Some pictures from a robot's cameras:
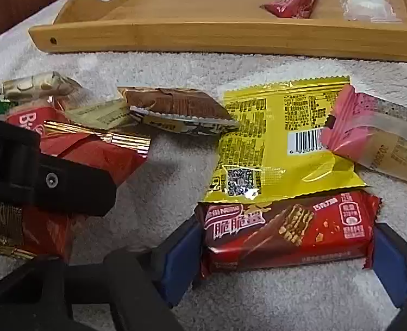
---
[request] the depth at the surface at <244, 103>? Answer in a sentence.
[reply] The distance between the lens and the surface at <244, 103> is 22.1 cm.
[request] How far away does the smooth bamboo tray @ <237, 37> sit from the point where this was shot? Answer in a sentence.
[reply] In this image, the depth of the smooth bamboo tray @ <237, 37> is roughly 28.1 cm.
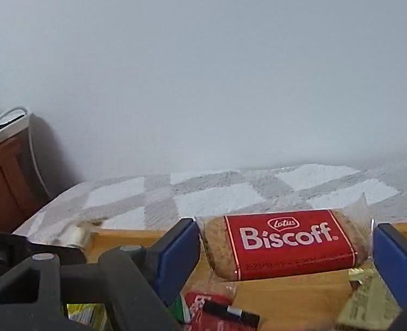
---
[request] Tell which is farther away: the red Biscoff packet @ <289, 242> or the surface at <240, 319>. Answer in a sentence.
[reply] For the red Biscoff packet @ <289, 242> versus the surface at <240, 319>, the deeper object is the surface at <240, 319>.
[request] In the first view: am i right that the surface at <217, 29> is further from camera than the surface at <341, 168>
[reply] Yes
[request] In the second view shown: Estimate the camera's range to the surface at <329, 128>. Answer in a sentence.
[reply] The distance from the camera to the surface at <329, 128> is 49.2 cm.
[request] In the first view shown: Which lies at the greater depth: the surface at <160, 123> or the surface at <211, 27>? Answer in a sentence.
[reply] Comparing the surface at <211, 27> and the surface at <160, 123>, the more distant object is the surface at <211, 27>.
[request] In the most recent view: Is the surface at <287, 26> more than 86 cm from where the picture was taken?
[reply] No
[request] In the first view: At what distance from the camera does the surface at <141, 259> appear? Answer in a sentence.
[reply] The range from the camera to the surface at <141, 259> is 9.9 cm.
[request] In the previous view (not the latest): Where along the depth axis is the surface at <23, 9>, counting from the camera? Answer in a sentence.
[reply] The distance from the camera to the surface at <23, 9> is 61.2 cm.
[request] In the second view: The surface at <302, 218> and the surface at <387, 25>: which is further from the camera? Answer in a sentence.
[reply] Between the surface at <387, 25> and the surface at <302, 218>, the one that lies farther from the camera is the surface at <387, 25>.
